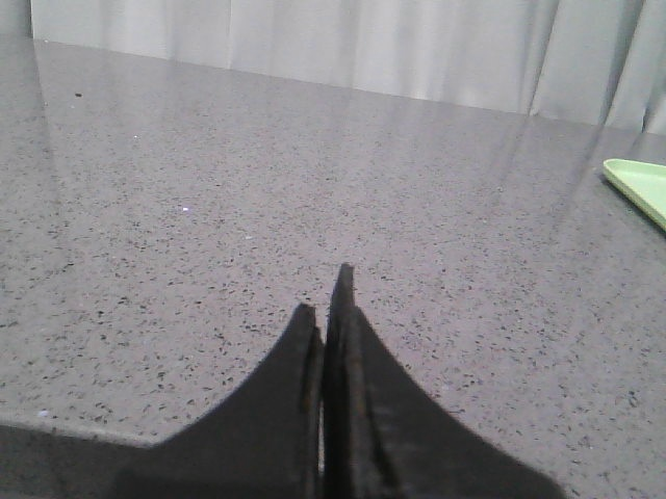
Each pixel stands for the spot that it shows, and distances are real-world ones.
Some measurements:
The spot at 108,53 lies at a distance from the spot at 592,204 of about 660 millimetres.
In camera coordinates, the spot at 152,304 has a depth of 241 millimetres.
The spot at 108,53 lies at roughly 736 millimetres from the camera.
